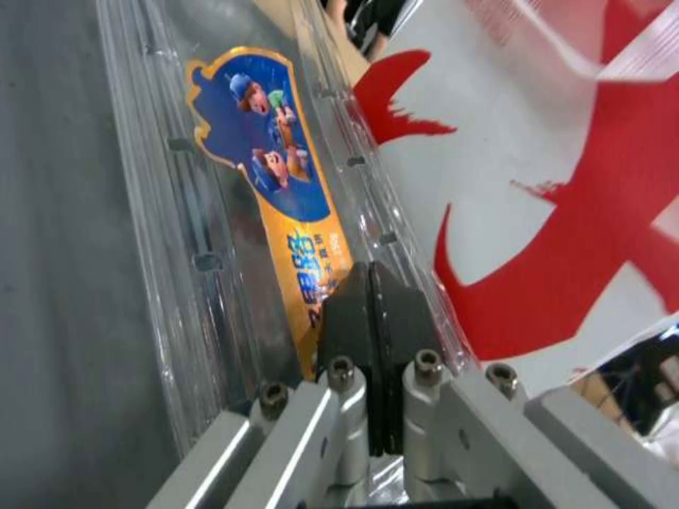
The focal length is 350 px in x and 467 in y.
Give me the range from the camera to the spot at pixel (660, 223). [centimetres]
20.1 cm
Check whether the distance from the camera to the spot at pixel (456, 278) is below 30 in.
Yes
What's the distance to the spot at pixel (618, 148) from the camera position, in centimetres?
21.4 cm
